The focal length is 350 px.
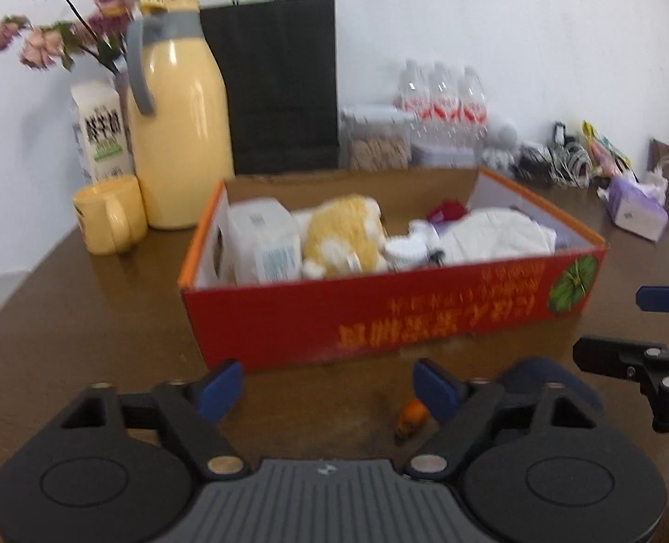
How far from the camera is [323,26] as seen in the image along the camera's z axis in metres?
0.440

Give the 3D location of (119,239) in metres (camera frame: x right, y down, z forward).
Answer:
(-0.243, -0.038, 0.339)

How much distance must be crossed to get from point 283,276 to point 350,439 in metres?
0.111

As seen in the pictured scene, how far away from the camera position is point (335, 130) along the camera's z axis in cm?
53.4

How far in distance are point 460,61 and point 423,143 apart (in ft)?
0.732

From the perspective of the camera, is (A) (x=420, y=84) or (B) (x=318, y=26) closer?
(B) (x=318, y=26)

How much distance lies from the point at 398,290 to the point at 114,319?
247 mm

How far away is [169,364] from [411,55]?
67.0cm

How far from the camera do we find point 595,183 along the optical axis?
0.650 metres

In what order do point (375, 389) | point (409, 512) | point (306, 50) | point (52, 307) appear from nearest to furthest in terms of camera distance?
1. point (409, 512)
2. point (375, 389)
3. point (52, 307)
4. point (306, 50)

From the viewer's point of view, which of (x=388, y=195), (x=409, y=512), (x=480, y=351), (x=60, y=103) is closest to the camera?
(x=409, y=512)

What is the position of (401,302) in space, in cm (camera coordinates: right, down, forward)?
(4.1, 1.9, 20.7)

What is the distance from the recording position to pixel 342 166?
59.7cm

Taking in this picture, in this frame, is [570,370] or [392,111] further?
[392,111]

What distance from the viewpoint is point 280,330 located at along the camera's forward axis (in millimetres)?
202

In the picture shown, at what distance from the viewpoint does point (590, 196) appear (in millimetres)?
588

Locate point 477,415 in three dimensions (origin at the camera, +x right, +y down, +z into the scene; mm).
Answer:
(36, 36, 77)

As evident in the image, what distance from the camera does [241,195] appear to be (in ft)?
1.242

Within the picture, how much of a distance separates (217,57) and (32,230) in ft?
2.075

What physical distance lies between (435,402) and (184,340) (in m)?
0.198

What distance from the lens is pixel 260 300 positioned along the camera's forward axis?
7.35 inches

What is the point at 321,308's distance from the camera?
0.649 feet
